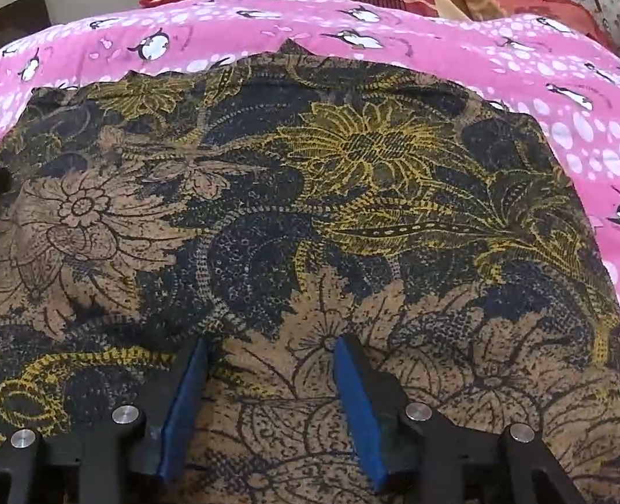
> Estimate the camera's range to the surface at (63, 414). Report lengths in mm. Answer in JSON.
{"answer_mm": 97}
> Estimate the camera's range to the surface at (74, 121). Report lengths in mm. Answer in JSON.
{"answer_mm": 233}
> Estimate the camera's range to the surface at (262, 269). Report lengths in mm. Answer in JSON.
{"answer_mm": 136}
> Estimate the camera's range to the surface at (234, 97). Report lengths in mm. Answer in JSON.
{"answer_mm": 214}
